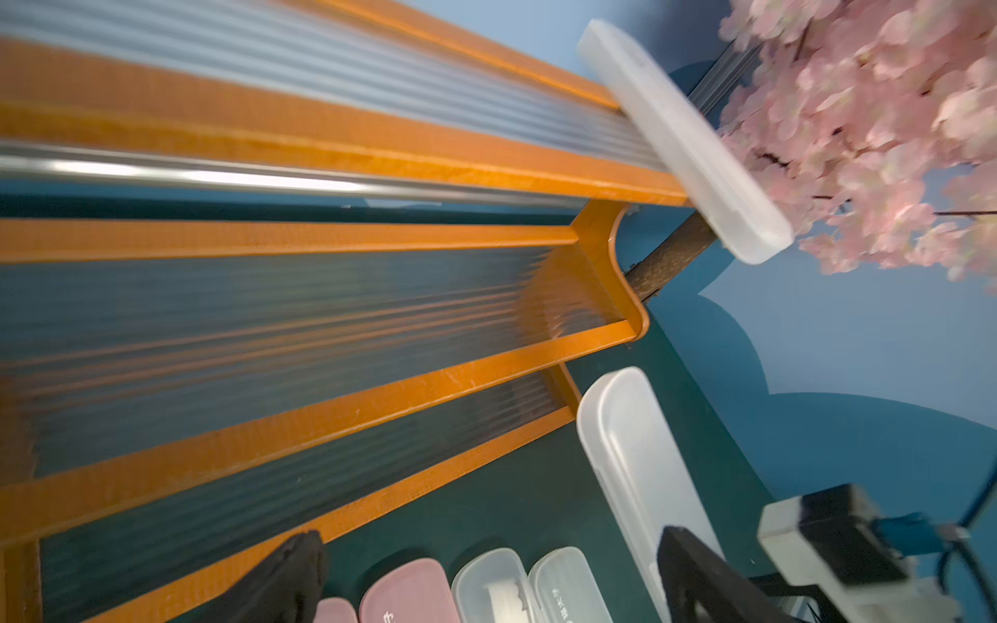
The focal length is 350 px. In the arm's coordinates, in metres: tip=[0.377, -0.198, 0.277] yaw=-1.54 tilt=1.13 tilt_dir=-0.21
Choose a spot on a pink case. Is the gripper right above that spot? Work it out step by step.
Pink case: pixel (410, 595)
Going straight down, the gripper lands at: (348, 573)
Offset right in the picture ~ 0.052 m
Offset up in the picture ~ -0.014 m
Picture right, in the arm's axes = (cos(yaw), sin(yaw)) = (cos(-1.54), sin(-1.54)) = (0.031, -1.000)
Picture up, in the arm's axes = (-sin(yaw), cos(yaw)) = (1.000, 0.031)
Move = offset right * picture right + offset up * picture up = 0.052 * (0.031, -1.000) + (-0.014) * (1.000, 0.031) = (-0.012, -0.052) m
Goal = tip + move = (0.377, -0.198) + (-0.012, -0.052) = (0.365, -0.250) m
Distance to move = sqrt((-0.012)**2 + (-0.052)**2) = 0.053 m
Lined up (within 0.02 m)? 0.053 >= 0.02, so no
